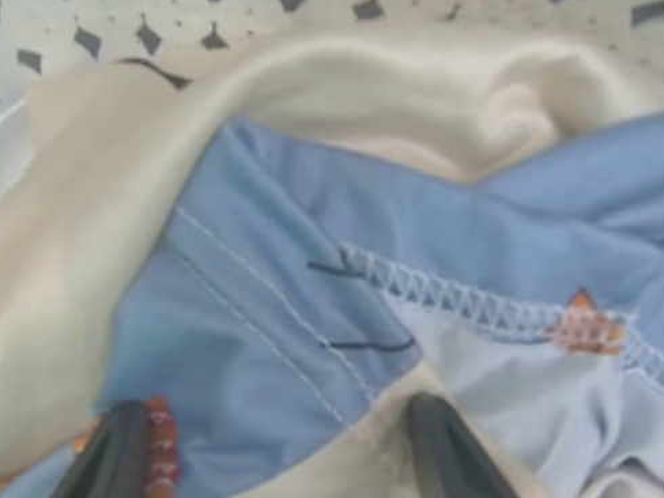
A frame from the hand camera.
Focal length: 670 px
### How far from the camera would you say the clothes @ (625, 230) is in cm? Digits only.
10

### the camera and the surface at (656, 444) less than 7 centimetres apart?
No

### Let me know the depth of the surface at (184, 494). In cm, please. Digits only.
9

### What is the depth value of the surface at (109, 408) in cm? Digits only.
10

### Between the clothes @ (625, 230) and the surface at (267, 148), what's the distance in cm? Digits only.
5

### Quick one: depth of the surface at (267, 148) in cm? Digits only.
9

